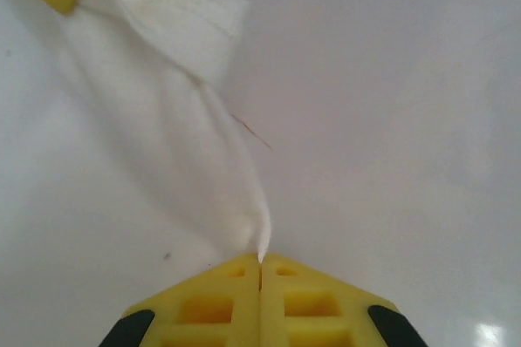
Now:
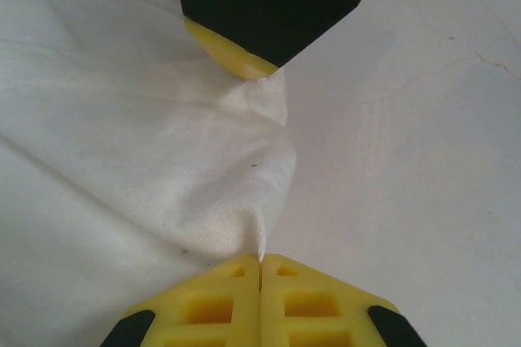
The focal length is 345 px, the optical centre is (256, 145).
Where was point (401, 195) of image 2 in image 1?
[461, 252]
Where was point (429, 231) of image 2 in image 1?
[511, 307]
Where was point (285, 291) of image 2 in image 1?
on the gripper
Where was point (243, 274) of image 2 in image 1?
on the gripper
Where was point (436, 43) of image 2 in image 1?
out of view
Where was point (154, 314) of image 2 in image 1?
on the gripper
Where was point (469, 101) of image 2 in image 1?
out of view
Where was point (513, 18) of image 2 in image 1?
out of view
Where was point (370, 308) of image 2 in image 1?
on the gripper
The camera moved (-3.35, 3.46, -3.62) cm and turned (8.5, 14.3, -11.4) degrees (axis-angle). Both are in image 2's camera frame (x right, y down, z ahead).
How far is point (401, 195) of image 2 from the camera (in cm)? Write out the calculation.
Same point in image 1: (461, 252)
Lens distortion: small
Corrected for the turn = (461, 252) rotated by (-8.5, -14.3, 11.4) degrees = (339, 326)
Shift in y = 326 − 195 = 131 px
Pixels from centre = 326 − 145 = 181 px
Depth = (focal length × move down − pixels from centre × move ahead) / shift = (345 × 3.46 − 181 × (-3.62)) / 131 = (1193.7 − (-655.22)) / 131 = 1848.92 / 131 = 14.1 cm
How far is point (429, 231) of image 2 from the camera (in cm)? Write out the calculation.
Same point in image 1: (511, 307)
Lens distortion: small
Corrected for the turn = (511, 307) rotated by (-8.5, -14.3, 11.4) degrees = (374, 386)
Shift in y = 386 − 231 = 155 px
Pixels from centre = 386 − 145 = 241 px
Depth = (focal length × move down − pixels from centre × move ahead) / shift = (345 × 3.46 − 241 × (-3.62)) / 155 = (1193.7 − (-872.42)) / 155 = 2066.12 / 155 = 13.3 cm
